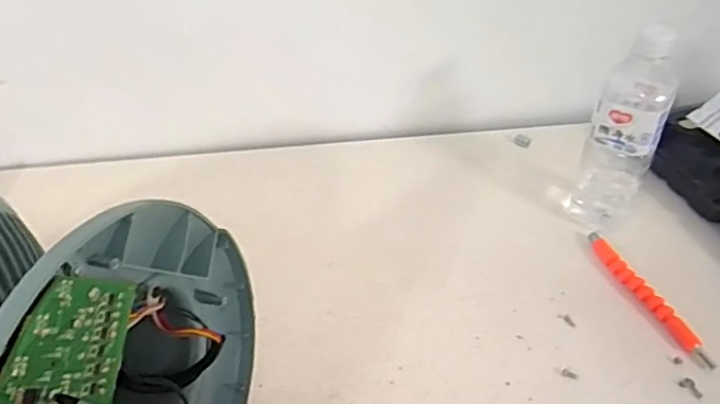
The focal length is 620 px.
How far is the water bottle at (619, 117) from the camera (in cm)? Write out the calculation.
Edge pixels: (664, 27), (587, 234)
Physical span ≈ 21.2 cm
Span in the image = √((664 − 587)² + (234 − 27)²) = 221 px
Depth = focal length × physical span ÷ span in the image = 620 × 21.2 ÷ 221 = 59.5 cm
